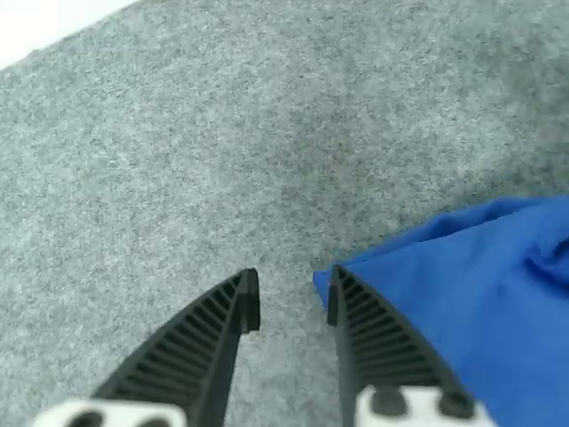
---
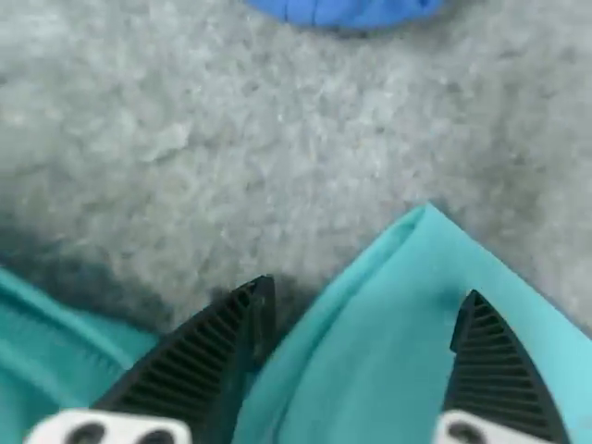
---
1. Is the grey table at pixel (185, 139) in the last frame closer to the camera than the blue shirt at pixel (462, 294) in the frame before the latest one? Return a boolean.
True
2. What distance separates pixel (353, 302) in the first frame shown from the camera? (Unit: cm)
11.3 cm
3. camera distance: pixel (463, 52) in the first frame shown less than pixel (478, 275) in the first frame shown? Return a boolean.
False
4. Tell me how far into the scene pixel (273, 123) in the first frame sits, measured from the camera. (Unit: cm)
25.1 cm
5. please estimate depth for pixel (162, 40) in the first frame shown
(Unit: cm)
26.8 cm
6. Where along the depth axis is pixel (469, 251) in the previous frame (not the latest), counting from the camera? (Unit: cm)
18.8 cm
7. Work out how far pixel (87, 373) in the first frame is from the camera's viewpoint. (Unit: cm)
23.2 cm
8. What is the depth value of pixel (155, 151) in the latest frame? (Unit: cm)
10.7 cm
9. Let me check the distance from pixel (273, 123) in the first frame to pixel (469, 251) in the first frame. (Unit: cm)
13.5 cm
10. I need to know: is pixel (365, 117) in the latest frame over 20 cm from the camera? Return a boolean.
False
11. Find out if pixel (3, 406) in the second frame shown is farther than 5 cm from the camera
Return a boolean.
True
